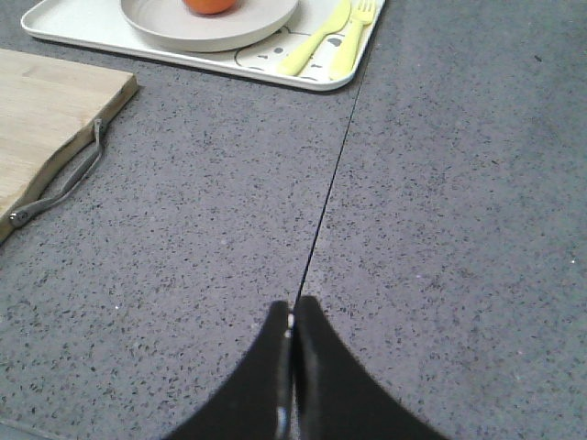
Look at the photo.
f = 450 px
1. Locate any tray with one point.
(74, 27)
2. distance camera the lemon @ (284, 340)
not found
